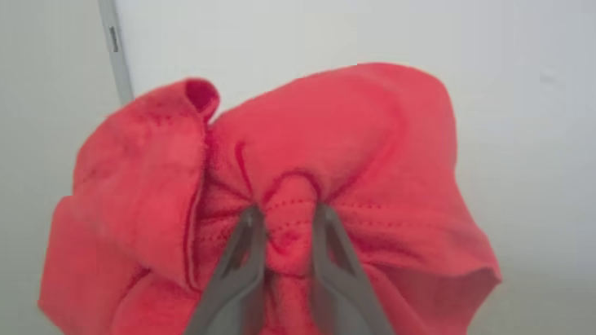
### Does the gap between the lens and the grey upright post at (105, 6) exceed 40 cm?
Yep.

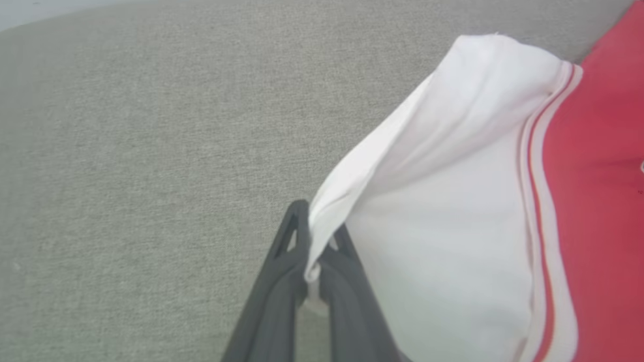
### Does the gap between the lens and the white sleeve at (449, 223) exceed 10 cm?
Yep.

